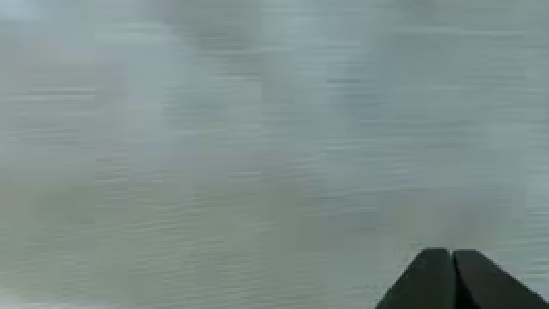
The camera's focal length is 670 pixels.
What's the camera's distance to point x=508, y=227, in centimetres? Answer in JSON.
=> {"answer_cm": 13.7}
I want to know how far point x=508, y=227 is from point x=259, y=125. I need it in centimetres. Answer in JSON.
=> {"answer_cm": 5.9}
Please tell me the depth of point x=436, y=231 as seen from the camera. I need it in centimetres. Answer in JSON.
=> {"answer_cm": 14.3}
Could you tell me how far apart point x=436, y=231 and point x=274, y=59 really are, in centimetres? Answer in JSON.
=> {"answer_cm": 5.1}
Is the distance from the camera to point x=25, y=96 smaller than the distance from the camera to point x=274, y=59? Answer in JSON.
=> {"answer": false}
Camera-to-point x=44, y=119 range, in centimetres? Answer in JSON.
=> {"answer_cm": 17.1}
Report the depth value at point x=324, y=154. I need it in centimetres. Answer in JSON.
=> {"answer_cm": 14.8}
